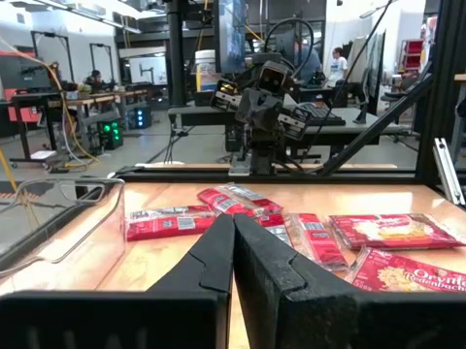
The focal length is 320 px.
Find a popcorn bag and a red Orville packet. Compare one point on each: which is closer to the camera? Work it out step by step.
Popcorn bag: at (158, 223), depth ≈ 53.6 cm
Red Orville packet: at (387, 232), depth ≈ 47.2 cm
Depths: 47.2 < 53.6
Closer to the camera: red Orville packet
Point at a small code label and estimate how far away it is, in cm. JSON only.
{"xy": [184, 221], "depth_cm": 54.3}
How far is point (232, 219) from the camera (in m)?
0.100
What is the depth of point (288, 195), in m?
0.674
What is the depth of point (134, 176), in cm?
80.5
